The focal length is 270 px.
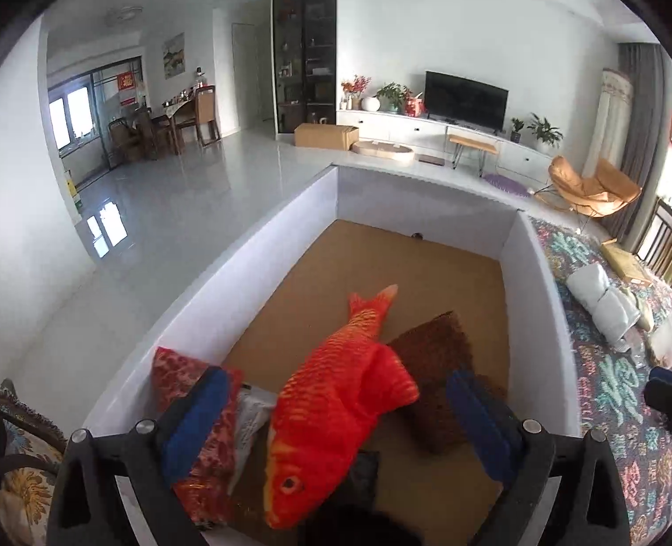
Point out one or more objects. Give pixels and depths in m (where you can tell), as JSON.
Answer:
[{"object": "brown fuzzy cushion", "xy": [443, 364]}, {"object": "white box", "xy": [244, 253], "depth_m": 0.245}, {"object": "red patterned cushion", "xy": [175, 374], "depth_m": 0.145}, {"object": "red-orange plush fish", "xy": [337, 399]}, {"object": "floral cushion", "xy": [19, 474]}]

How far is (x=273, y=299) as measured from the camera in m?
0.302

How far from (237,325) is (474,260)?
329 millimetres

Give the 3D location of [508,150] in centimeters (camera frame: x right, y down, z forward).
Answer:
(171.5, -126.1, 213.1)

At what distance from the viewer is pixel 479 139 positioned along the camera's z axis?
2.207m

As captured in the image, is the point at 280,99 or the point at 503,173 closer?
the point at 503,173

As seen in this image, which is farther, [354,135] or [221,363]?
[354,135]

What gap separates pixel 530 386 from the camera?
6.84 inches

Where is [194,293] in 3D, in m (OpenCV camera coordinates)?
(-0.111, 0.015, 0.193)

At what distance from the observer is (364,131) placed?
266.4cm

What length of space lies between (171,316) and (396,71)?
3.103m

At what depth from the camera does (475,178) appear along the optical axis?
2185 mm

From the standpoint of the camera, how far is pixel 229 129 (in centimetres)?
353.8

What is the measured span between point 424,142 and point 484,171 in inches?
26.86

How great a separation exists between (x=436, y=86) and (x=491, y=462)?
10.043ft

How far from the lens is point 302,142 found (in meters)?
2.657

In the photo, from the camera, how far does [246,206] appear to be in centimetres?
181.5

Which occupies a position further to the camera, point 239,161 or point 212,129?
point 212,129
